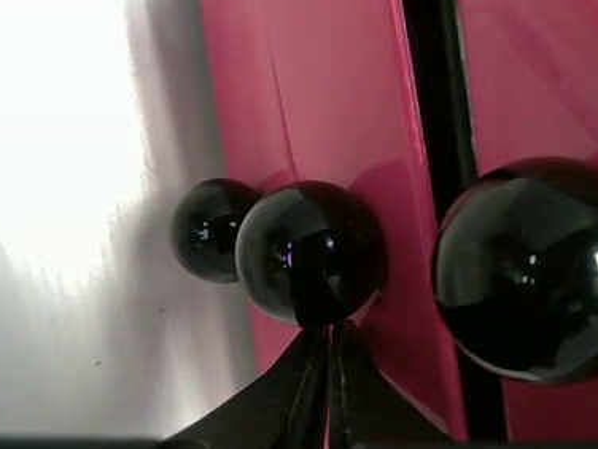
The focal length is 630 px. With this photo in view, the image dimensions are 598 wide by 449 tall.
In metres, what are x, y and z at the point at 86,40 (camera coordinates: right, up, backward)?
(-0.064, 0.056, -0.200)

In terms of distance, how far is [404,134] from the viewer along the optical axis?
0.113 m

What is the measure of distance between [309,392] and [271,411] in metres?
0.013

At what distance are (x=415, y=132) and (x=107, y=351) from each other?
0.137 metres

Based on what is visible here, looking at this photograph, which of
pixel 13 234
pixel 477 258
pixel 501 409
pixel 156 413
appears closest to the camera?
pixel 477 258

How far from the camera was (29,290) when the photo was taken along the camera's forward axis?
194 millimetres

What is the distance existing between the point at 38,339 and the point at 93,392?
24 mm

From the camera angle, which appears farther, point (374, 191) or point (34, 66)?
point (34, 66)

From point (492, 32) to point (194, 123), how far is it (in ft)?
0.440

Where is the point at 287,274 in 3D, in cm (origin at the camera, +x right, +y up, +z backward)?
(-0.2, -1.0, -11.8)

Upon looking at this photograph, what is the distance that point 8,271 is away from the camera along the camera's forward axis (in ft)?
0.628

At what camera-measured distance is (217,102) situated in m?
0.209

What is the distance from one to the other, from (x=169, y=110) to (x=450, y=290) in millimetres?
150

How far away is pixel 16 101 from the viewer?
192mm

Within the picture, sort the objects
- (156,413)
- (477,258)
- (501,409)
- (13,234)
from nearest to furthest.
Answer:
(477,258) < (501,409) < (13,234) < (156,413)

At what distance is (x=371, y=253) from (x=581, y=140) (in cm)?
4.8

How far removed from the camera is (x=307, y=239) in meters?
0.118

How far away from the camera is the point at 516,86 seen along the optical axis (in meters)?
0.095

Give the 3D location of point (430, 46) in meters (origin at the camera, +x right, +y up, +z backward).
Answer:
(0.023, 0.031, -0.108)

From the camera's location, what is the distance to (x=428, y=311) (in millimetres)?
116

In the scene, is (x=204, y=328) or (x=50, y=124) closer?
(x=50, y=124)

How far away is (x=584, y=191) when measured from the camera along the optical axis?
0.076m

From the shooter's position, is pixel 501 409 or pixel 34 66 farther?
pixel 34 66
